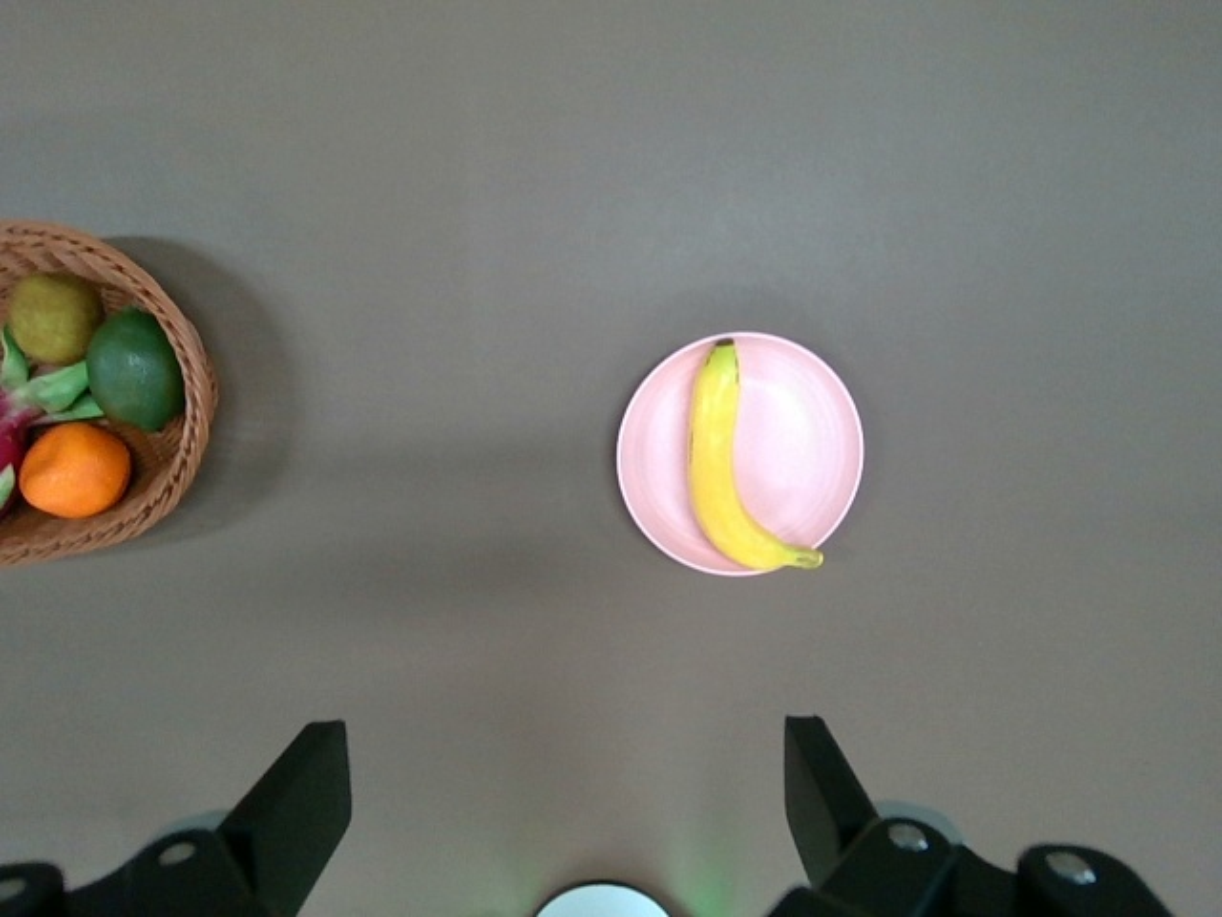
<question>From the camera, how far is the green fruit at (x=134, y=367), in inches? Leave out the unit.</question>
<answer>20.9</answer>
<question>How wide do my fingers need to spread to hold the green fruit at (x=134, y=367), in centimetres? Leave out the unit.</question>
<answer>6.3</answer>
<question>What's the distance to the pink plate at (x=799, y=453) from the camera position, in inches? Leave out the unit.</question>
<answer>24.0</answer>
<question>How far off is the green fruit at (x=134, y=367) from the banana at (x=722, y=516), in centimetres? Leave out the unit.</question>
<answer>45.2</answer>
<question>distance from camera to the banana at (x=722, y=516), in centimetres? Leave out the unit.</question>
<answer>58.9</answer>
